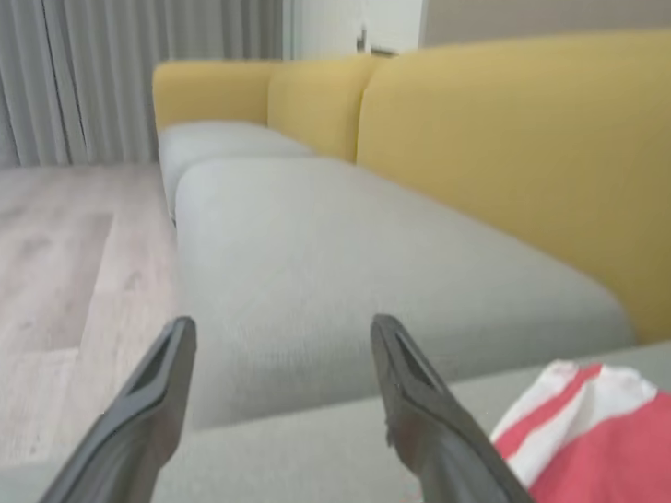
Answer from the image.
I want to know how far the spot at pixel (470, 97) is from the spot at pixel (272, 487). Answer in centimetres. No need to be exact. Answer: 97
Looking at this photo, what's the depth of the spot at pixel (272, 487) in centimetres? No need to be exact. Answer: 24
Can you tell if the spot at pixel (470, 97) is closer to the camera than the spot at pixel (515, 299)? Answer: No.
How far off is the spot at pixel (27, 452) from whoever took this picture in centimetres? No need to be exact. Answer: 68
